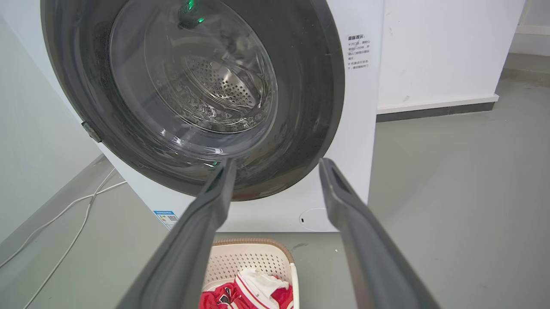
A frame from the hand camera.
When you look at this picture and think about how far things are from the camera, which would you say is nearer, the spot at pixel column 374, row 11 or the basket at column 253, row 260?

The spot at pixel column 374, row 11.

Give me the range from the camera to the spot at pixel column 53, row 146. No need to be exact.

About 103 cm.

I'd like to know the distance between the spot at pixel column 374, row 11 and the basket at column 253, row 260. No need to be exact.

About 55 cm.

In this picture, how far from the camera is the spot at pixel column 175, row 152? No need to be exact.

About 45 cm.

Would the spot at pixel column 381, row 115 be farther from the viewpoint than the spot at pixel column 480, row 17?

Yep.

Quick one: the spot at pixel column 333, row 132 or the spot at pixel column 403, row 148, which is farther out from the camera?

The spot at pixel column 403, row 148.

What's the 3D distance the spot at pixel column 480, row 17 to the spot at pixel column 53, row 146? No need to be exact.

About 193 cm.

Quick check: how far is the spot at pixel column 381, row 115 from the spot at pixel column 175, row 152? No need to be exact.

About 90 cm.

